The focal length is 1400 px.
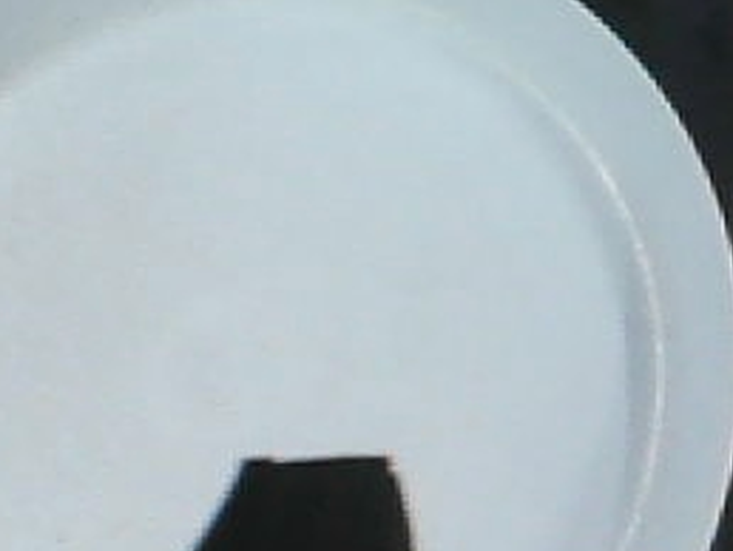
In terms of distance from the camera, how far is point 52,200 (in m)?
0.282

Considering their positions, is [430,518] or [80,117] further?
[80,117]

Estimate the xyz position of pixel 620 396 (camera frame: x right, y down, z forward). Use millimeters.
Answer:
(45, 21, 248)

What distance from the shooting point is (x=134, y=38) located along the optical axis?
288 millimetres

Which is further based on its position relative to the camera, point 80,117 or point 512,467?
point 80,117

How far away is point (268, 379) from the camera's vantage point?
0.263 meters

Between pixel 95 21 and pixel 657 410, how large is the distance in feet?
0.440

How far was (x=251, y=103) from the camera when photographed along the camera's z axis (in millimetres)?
281

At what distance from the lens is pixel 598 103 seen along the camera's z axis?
25.9cm

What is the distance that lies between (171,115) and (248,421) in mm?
64

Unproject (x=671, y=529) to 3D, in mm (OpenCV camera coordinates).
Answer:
(50, 42, 231)

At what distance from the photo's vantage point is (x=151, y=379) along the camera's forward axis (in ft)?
0.877

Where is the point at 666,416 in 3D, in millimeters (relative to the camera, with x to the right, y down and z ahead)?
(51, 24, 241)

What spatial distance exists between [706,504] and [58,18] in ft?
0.509

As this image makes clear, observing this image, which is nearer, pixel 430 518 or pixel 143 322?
pixel 430 518

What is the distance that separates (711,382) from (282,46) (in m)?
0.109

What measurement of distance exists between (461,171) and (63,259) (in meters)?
0.077

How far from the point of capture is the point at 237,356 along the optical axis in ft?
0.872

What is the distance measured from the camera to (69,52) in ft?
0.943

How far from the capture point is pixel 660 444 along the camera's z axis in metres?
0.240

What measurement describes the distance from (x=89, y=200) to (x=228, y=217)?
0.027 meters
